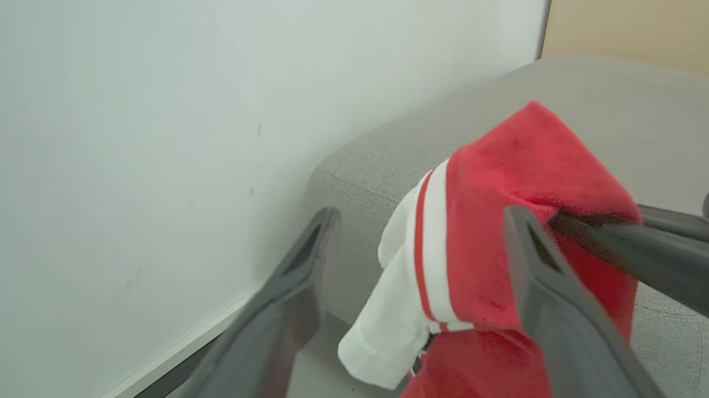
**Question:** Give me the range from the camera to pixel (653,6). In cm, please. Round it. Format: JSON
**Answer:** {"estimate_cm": 105}

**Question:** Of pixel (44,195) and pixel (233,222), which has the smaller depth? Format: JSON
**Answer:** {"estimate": "pixel (44,195)"}

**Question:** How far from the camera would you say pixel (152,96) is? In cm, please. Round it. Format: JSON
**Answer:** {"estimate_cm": 50}

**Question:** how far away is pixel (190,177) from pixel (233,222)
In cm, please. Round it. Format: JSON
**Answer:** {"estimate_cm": 11}

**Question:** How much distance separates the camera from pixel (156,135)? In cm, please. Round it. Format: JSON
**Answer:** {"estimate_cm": 52}

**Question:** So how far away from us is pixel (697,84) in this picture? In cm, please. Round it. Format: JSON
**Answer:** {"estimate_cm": 84}

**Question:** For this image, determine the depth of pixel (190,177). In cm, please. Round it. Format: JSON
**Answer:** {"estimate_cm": 57}

